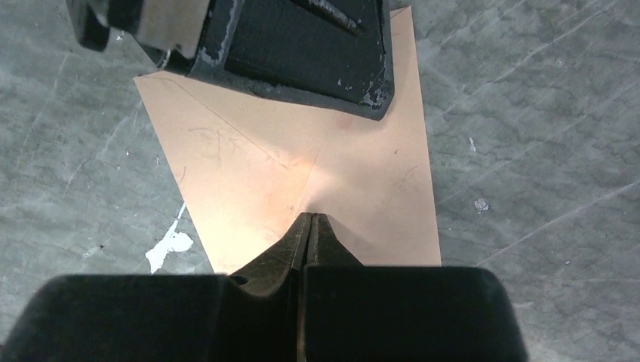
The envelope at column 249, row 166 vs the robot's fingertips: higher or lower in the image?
Higher.
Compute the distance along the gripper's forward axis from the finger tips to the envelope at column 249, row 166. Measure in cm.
Approximately 1.6cm.
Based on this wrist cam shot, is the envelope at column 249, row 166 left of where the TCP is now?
Yes.
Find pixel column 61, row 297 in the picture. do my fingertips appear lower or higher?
Higher.
